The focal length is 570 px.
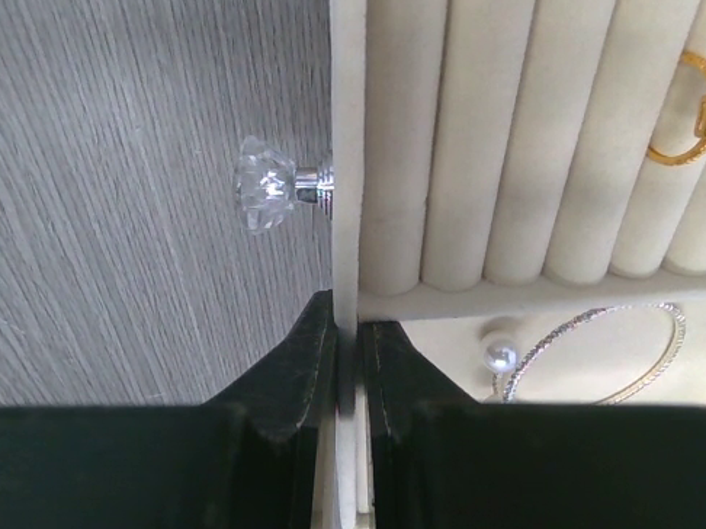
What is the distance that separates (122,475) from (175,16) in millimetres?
155

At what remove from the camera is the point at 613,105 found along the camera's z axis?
0.108 metres

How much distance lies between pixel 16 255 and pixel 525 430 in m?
0.209

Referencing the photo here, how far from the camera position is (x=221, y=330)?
0.240 m

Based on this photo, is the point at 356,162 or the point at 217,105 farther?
the point at 217,105

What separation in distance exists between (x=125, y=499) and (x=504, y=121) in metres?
0.095

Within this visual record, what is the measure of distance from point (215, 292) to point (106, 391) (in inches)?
2.89

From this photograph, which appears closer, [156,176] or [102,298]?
[156,176]

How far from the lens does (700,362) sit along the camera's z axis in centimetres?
17.8

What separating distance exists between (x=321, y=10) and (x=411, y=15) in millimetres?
81

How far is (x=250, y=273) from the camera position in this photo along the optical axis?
223 millimetres

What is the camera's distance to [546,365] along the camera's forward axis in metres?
0.175

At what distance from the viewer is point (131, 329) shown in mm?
230

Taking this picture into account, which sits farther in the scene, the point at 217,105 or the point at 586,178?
the point at 217,105

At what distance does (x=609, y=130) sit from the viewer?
0.111 metres

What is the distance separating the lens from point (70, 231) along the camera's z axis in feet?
0.645

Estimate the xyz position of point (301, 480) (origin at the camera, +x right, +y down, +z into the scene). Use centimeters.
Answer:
(-0.6, 2.6, 6.8)

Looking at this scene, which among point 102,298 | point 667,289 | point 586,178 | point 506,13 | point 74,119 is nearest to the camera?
point 506,13

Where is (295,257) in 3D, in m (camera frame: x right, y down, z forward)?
(-0.022, -0.003, 0.222)

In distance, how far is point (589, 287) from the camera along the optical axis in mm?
137

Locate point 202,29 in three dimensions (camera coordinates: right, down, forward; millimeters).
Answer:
(-44, -68, 162)

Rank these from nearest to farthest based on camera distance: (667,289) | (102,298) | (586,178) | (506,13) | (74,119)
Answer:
1. (506,13)
2. (586,178)
3. (667,289)
4. (74,119)
5. (102,298)

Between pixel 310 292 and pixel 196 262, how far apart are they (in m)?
0.048
